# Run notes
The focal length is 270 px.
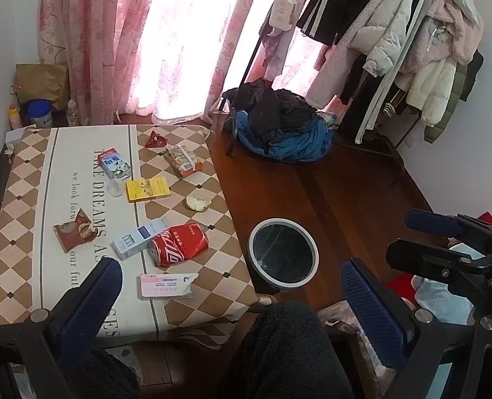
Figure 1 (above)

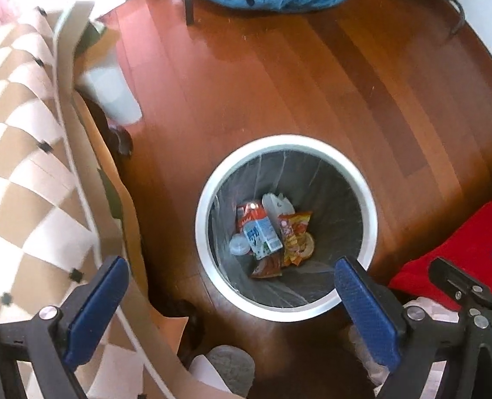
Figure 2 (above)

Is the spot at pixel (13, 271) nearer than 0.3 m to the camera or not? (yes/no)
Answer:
yes
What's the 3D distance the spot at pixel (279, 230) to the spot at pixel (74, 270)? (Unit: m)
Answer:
0.390 m
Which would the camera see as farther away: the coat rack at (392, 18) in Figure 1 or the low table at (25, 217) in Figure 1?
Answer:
the coat rack
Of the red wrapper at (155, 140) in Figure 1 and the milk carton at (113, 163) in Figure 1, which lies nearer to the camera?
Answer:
the milk carton
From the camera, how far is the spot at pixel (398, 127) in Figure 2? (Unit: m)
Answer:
0.704 m
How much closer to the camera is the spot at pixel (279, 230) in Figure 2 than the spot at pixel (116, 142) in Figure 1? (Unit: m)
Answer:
0.156 m
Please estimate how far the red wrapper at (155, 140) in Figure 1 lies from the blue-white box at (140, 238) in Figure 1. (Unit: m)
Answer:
0.313 m
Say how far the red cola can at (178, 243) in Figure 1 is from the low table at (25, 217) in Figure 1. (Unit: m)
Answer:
0.369 m
